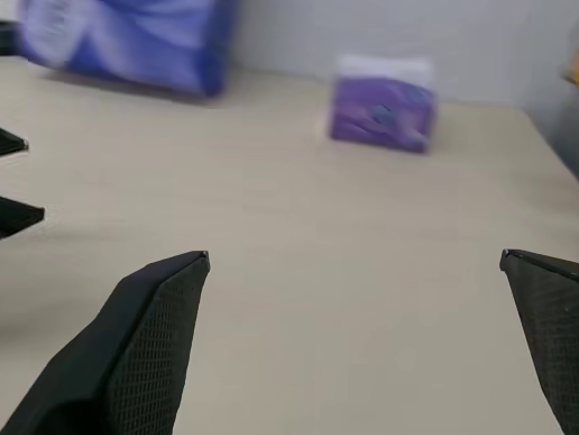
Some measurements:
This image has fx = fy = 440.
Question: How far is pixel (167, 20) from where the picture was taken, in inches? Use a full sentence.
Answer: The camera sees pixel (167, 20) at a depth of 20.2 in.

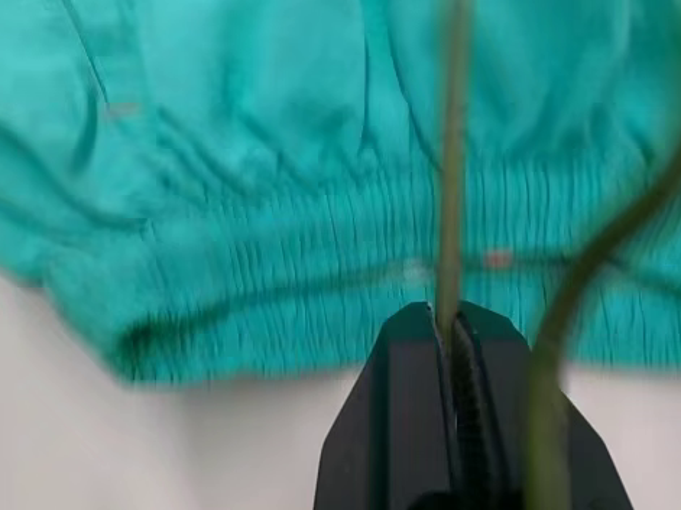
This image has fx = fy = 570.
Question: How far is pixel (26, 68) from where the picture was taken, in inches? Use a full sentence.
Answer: The camera sees pixel (26, 68) at a depth of 4.7 in.

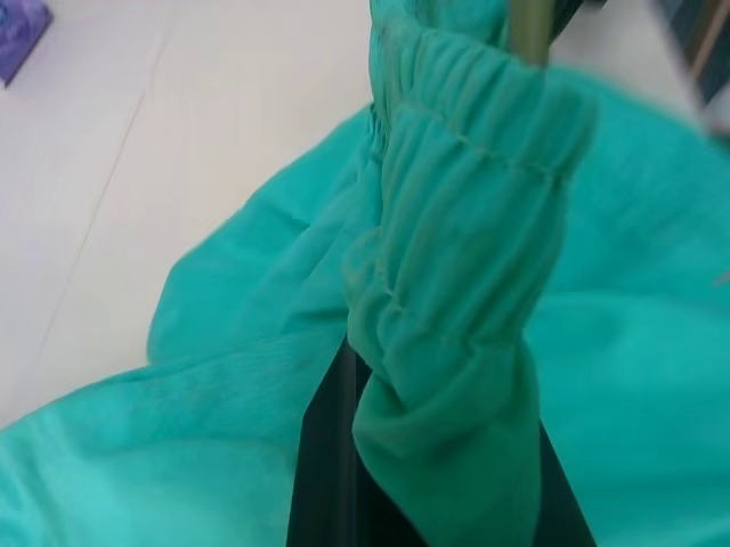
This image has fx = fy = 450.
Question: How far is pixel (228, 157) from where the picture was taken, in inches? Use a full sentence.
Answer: The camera sees pixel (228, 157) at a depth of 11.9 in.

